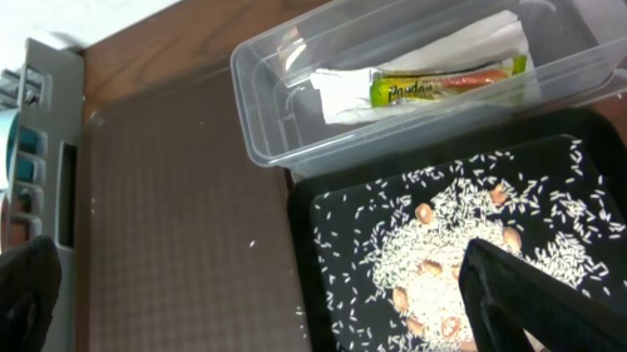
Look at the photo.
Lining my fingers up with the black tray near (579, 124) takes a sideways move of 0.270 meters to the right.
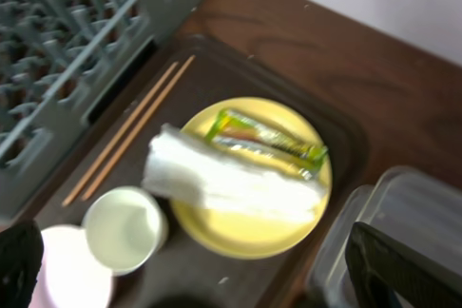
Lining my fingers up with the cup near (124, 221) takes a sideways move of 0.072 meters to the left.
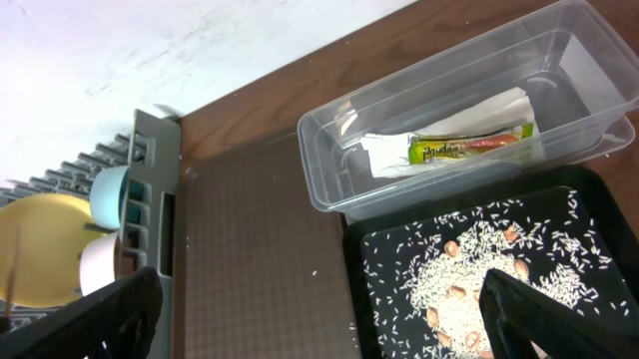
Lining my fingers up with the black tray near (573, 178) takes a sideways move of 0.268 meters to the right.
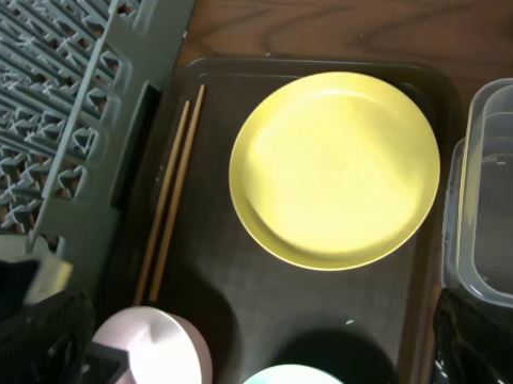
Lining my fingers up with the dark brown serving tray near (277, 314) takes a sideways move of 0.016 meters to the right.
